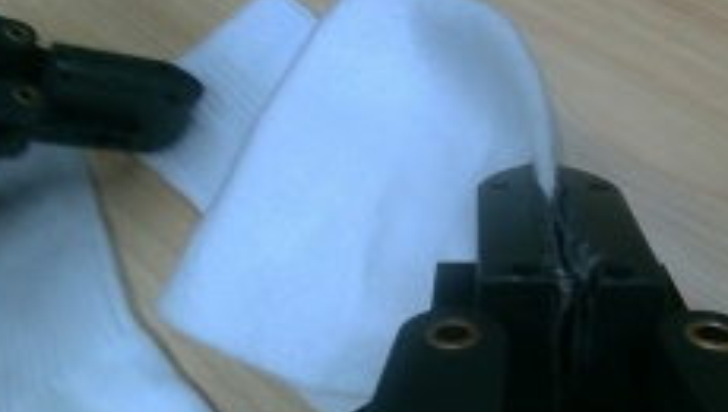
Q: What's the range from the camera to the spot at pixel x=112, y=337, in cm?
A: 19.4 centimetres.
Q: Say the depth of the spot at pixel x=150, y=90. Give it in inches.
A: It's about 7.9 inches away.
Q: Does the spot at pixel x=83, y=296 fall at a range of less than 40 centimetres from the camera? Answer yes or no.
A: yes
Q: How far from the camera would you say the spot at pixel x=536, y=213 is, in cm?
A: The camera is 8.9 centimetres from the spot at pixel x=536, y=213.
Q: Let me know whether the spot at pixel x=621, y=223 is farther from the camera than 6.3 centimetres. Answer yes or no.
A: yes
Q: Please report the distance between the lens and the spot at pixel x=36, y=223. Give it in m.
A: Somewhere near 0.218 metres.
